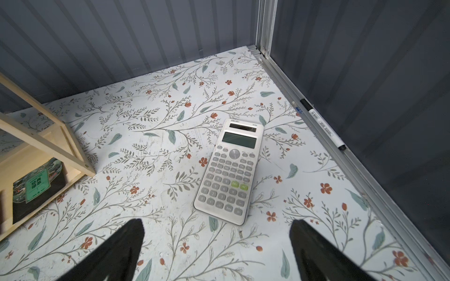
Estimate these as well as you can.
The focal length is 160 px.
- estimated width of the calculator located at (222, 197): 0.08 m
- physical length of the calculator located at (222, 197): 0.18 m
